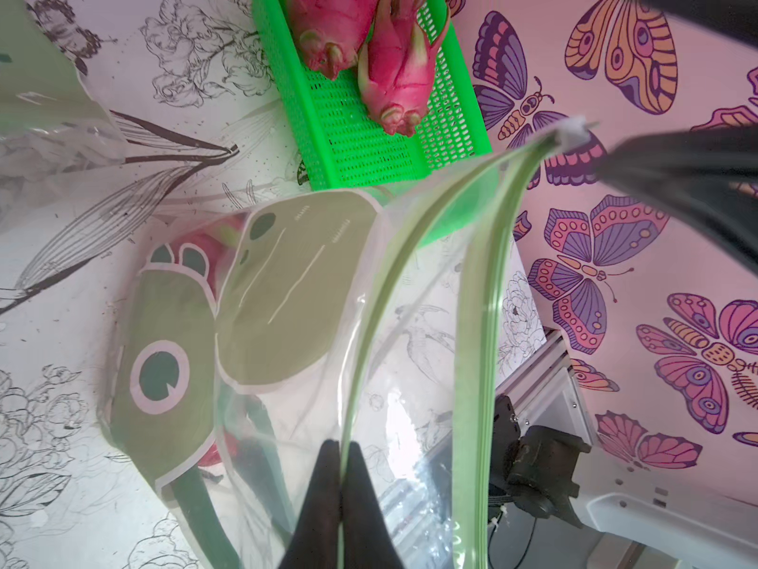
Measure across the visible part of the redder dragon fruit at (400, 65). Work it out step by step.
Physical size: about 9.3 cm
Endpoints: (359, 55), (434, 74)
Apparent size = sqrt((434 - 359)^2 + (74 - 55)^2) = 77 px
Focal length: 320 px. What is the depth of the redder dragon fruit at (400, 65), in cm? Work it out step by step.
Distance = focal length * physical size / apparent size = 320 * 9.3 / 77 = 38.6 cm
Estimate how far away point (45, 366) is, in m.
0.26
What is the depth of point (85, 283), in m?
0.28
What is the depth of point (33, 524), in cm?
24.5
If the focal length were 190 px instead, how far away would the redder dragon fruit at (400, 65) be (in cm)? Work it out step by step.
Distance = focal length * physical size / apparent size = 190 * 9.3 / 77 = 22.9 cm
